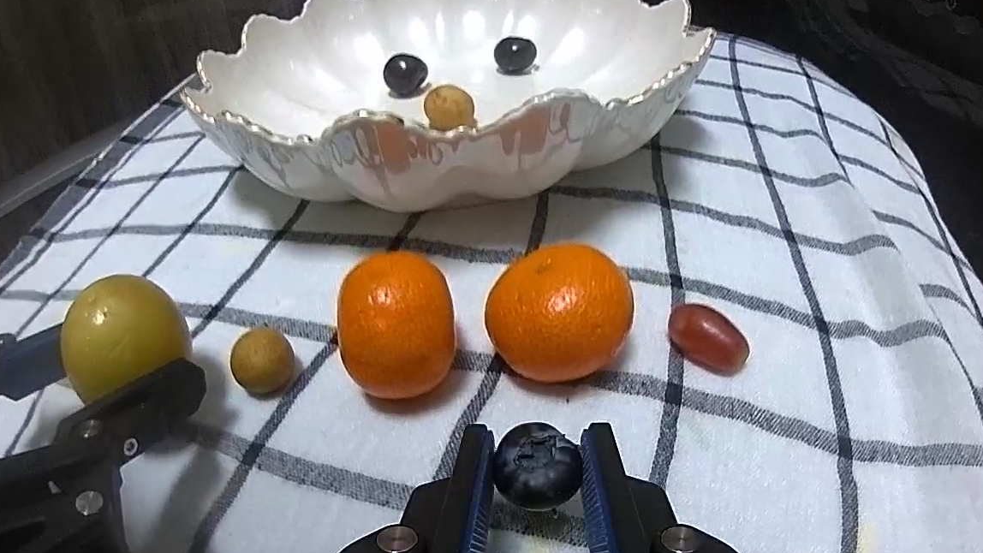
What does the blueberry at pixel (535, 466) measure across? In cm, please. 2.0 centimeters.
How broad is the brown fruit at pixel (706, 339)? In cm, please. 1.9 centimeters.
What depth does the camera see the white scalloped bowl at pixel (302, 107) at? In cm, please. 29.6 centimeters.
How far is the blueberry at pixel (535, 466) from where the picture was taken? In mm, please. 108 millimeters.
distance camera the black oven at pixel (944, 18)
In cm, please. 29.9 centimeters.
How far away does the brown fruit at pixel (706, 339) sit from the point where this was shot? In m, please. 0.169 meters.
